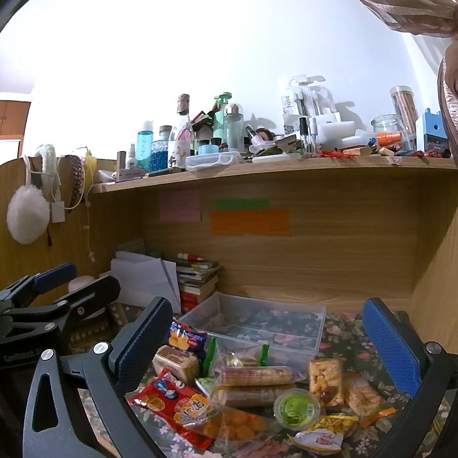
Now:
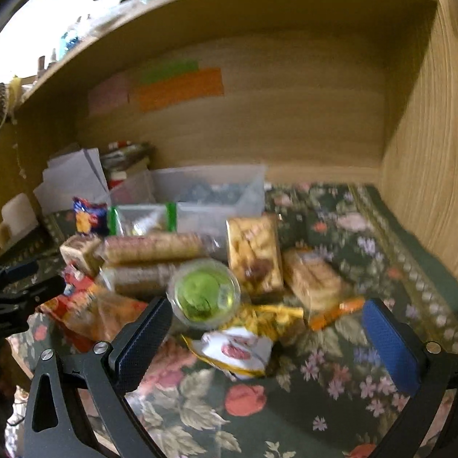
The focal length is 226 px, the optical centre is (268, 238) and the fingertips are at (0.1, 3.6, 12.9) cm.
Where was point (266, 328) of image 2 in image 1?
[337, 428]
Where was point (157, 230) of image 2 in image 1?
[253, 362]
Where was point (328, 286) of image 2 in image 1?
[373, 402]
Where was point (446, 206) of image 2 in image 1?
[455, 338]
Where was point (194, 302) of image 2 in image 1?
[291, 415]
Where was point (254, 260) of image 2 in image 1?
[326, 387]
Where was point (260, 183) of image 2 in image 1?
[321, 322]
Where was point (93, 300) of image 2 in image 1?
[200, 407]
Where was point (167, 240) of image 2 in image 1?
[269, 374]
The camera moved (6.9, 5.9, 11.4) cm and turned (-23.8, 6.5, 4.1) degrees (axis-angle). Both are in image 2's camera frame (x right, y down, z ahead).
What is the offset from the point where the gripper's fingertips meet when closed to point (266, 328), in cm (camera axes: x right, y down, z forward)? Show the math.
Same point in image 1: (337, 428)
Lens distortion: too large to triangulate
Depth ≈ 14.9 cm
Right of the camera ≈ -0.1 cm
Down from the camera ≈ 6.3 cm
Offset = (right, down, depth) - fingertips = (-0.1, 6.3, 14.9) - (0.1, 3.6, 12.9) = (-0.2, 2.7, 2.0) cm
If I closed now, would that point be between the fingertips? no
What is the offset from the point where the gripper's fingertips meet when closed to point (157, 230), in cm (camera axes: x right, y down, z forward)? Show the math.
Same point in image 1: (253, 362)
Lens distortion: too large to triangulate
Depth ≈ 22.6 cm
Right of the camera ≈ -12.1 cm
Down from the camera ≈ -0.8 cm
Offset = (right, down, depth) - fingertips = (-12.1, -0.8, 22.6) - (0.1, 3.6, 12.9) = (-12.2, -4.4, 9.7) cm
If I closed now, would that point be between the fingertips? no
